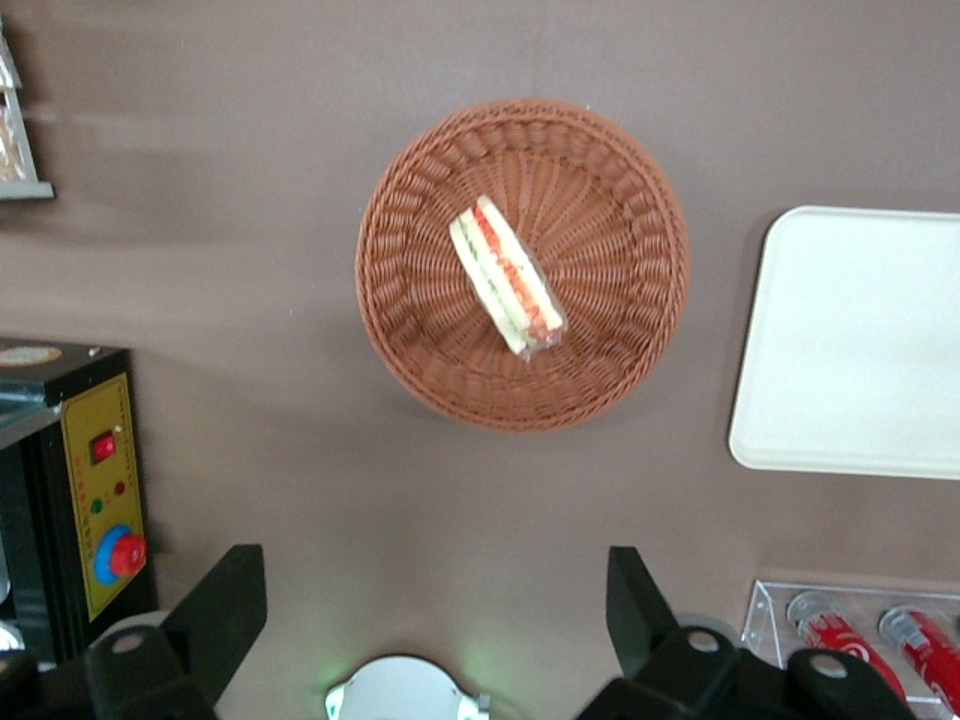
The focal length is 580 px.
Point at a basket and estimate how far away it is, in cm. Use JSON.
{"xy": [578, 188], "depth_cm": 53.0}
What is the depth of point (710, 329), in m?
0.58
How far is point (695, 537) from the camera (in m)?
0.65
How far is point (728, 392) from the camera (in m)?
0.60
